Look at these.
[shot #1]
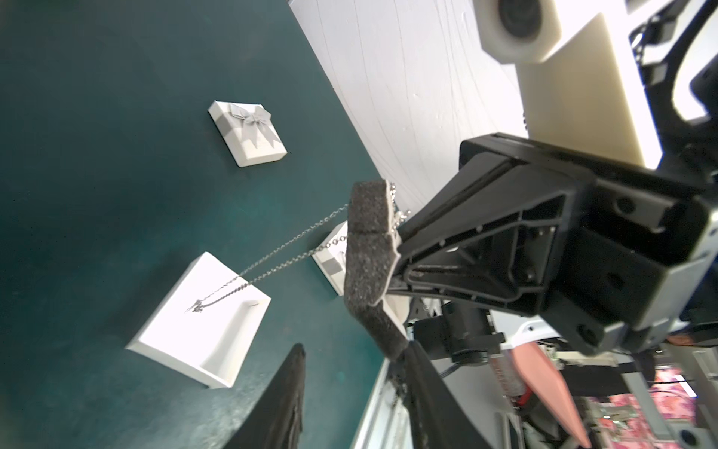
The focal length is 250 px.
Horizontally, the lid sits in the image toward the left.
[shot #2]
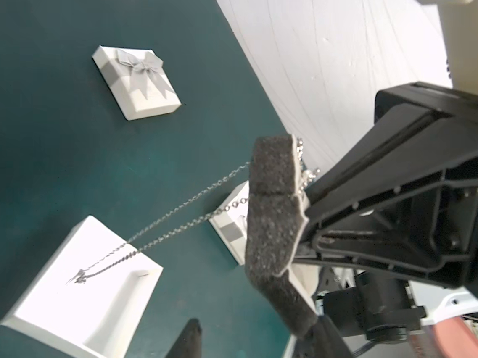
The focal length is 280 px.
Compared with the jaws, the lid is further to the left in the image.
